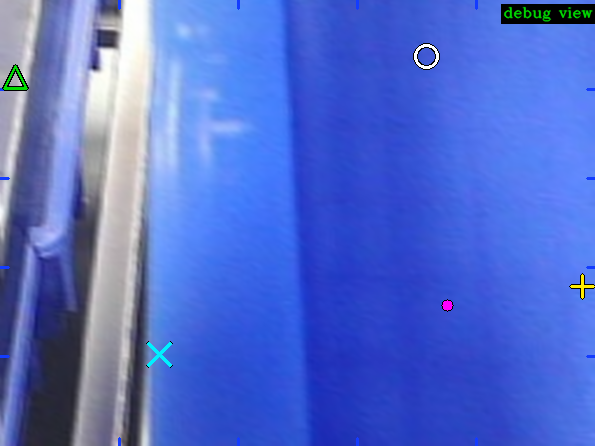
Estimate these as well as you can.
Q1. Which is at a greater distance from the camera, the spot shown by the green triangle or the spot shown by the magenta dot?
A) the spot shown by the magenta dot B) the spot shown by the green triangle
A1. B

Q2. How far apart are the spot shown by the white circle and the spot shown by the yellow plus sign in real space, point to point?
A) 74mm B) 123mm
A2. A

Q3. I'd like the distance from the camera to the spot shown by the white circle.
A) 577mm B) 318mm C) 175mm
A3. B

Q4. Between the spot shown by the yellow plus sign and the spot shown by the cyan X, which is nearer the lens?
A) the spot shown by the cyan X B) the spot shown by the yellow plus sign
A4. A

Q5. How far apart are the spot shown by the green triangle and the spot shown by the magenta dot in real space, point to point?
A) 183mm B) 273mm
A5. A

